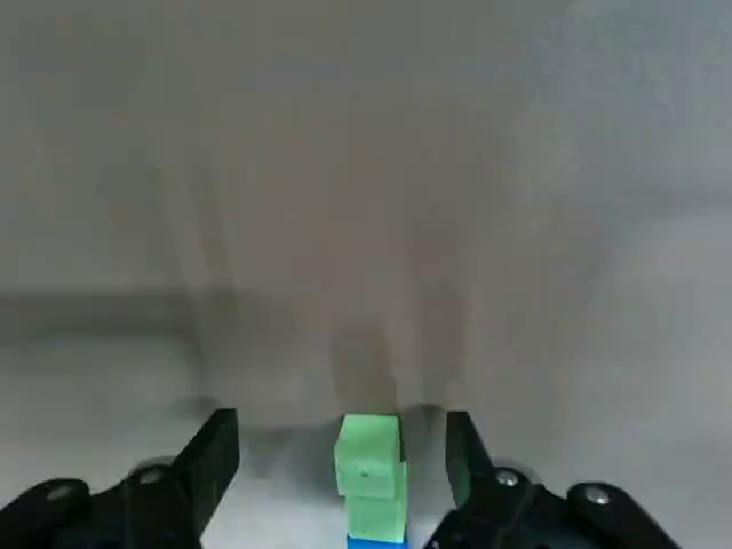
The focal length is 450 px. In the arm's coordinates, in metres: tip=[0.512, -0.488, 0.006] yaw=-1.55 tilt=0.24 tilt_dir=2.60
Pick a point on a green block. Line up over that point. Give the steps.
Green block: pixel (367, 446)
Spot straight below the gripper: (344, 424)
Gap right in the image ≈ 0.010 m
Gap up in the image ≈ -0.002 m
Image right, in the arm's axes = (cos(yaw), sin(yaw)) = (cos(-1.55), sin(-1.55)) = (0.021, -1.000)
Image up, in the arm's axes = (-sin(yaw), cos(yaw)) = (1.000, 0.021)
Move = gap right × image right + gap up × image up = 0.010 × (0.021, -1.000) + (-0.002) × (1.000, 0.021) = (-0.002, -0.010) m
Target = tip + move = (0.512, -0.488) + (-0.002, -0.010) = (0.510, -0.498) m
Distance to move = √((-0.002)² + (-0.010)²) = 0.010 m
Lined up to begin with (within 0.02 m)? 0.010 < 0.02, so yes
